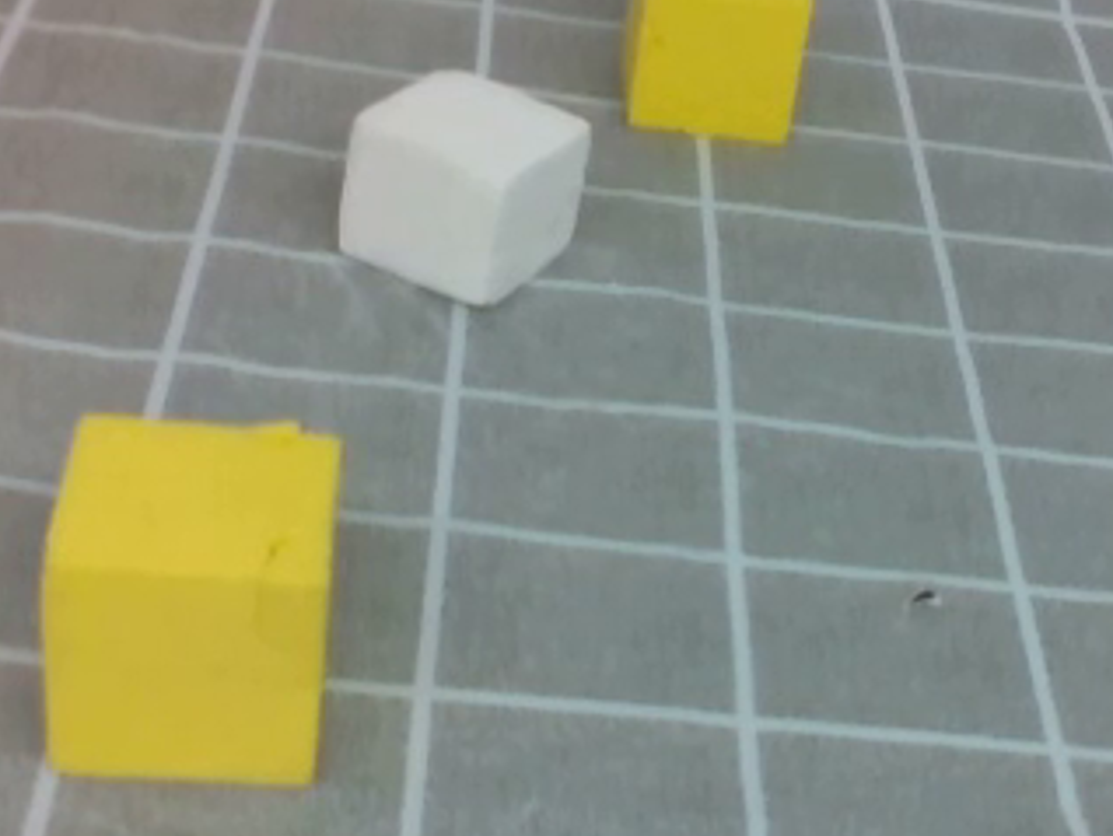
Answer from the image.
Input: Does the yellow cube at column 194, row 529 measure wider than 0.84 inches across?
A) No
B) Yes
Output: B) Yes
Input: How far into the scene is the yellow cube at column 194, row 529, counting from the camera?
A) 10.9 inches
B) 5.8 inches
Output: A) 10.9 inches
